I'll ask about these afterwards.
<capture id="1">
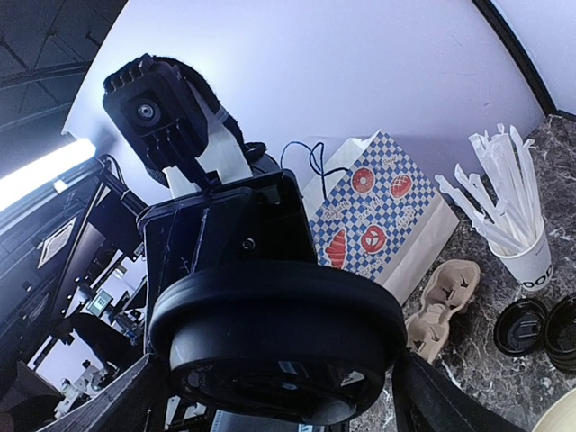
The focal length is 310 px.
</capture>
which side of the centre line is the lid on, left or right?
right
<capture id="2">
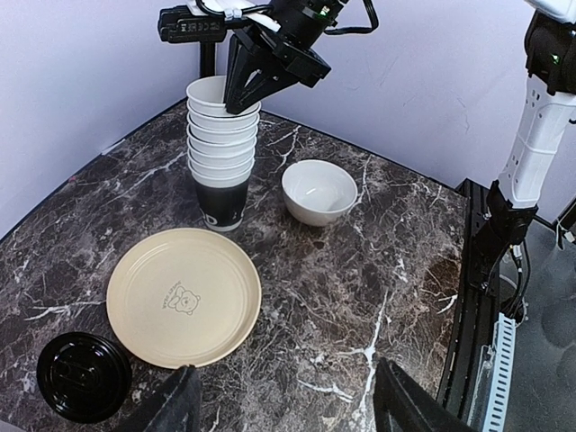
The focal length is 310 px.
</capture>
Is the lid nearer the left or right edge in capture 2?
left
